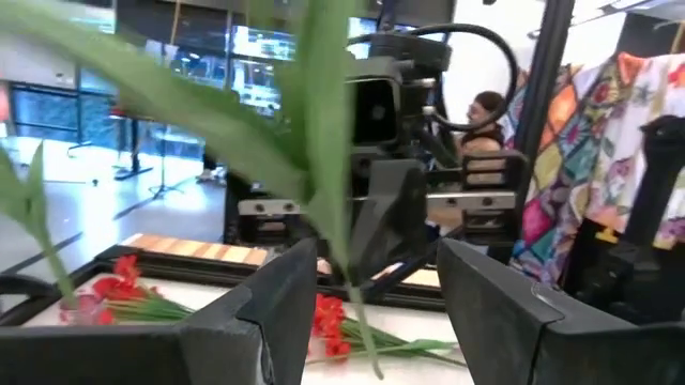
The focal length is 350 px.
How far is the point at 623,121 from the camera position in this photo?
2182 millimetres

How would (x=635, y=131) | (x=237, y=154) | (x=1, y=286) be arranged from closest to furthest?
(x=237, y=154) < (x=1, y=286) < (x=635, y=131)

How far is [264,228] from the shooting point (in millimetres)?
242

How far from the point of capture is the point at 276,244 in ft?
0.792

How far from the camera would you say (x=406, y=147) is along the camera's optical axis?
232 millimetres

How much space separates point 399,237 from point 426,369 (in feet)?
1.286

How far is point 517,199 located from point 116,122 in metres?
5.032

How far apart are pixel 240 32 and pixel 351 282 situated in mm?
4763

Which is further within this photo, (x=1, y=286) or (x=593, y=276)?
(x=593, y=276)

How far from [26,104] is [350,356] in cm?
549.4

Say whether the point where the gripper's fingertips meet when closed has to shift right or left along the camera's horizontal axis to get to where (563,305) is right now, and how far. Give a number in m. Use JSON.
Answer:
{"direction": "right", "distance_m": 0.030}

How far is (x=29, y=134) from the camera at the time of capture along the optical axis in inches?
166.64

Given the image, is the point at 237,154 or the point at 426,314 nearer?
the point at 237,154

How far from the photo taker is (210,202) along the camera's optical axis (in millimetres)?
3590

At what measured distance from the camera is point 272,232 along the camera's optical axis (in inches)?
9.49

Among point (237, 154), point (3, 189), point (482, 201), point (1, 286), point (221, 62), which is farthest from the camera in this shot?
point (221, 62)

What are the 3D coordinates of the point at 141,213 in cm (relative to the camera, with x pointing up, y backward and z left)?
(-15.7, -306.6, 181.9)

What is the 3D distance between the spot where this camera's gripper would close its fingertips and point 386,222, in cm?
6.4

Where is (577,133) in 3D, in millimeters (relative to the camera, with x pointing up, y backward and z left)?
(461, -2528, -1702)

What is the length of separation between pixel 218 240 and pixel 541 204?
8.643 ft

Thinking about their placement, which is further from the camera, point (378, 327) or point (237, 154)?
point (378, 327)

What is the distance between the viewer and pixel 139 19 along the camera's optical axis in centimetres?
412.7

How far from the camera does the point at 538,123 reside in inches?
22.69

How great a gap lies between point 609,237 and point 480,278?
2.712m

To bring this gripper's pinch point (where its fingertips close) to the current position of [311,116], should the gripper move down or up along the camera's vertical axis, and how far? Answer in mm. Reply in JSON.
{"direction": "up", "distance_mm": 38}

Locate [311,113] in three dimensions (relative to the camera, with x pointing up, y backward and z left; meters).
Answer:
(0.019, -0.080, 0.008)

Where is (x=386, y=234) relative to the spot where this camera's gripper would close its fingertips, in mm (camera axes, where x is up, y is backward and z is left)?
(-1, -65, -10)
